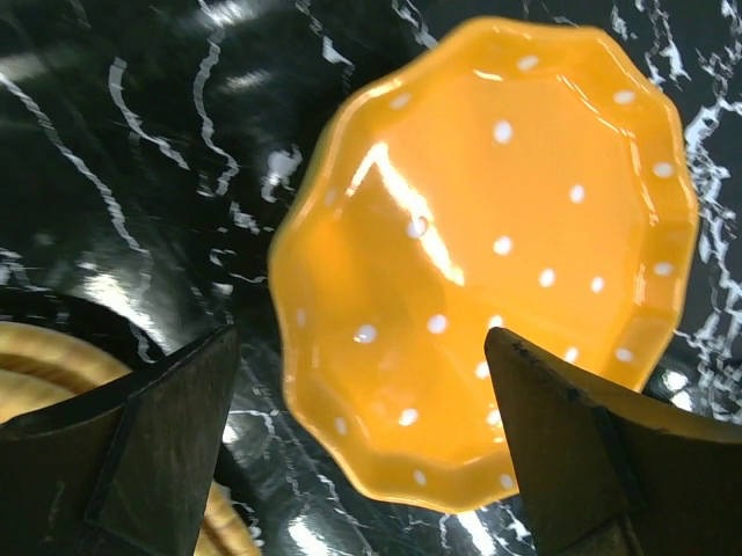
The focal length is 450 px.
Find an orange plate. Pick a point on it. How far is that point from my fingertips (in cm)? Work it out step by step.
Where the fingertips would meet: pixel (366, 341), depth ≈ 14.9 cm
Orange plate: pixel (501, 184), depth ≈ 17.8 cm
Ahead = object depth - fingertip depth = 17.8 - 14.9 = 2.9 cm
Right of the fingertips ≈ 5.3 cm
Down from the fingertips ≈ -5.8 cm
Total distance = √(ahead² + right² + down²) = √(2.9² + 5.3² + (-5.8)²) = 8.4 cm
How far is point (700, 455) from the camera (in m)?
0.06
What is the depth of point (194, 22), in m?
0.16
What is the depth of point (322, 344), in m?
0.16
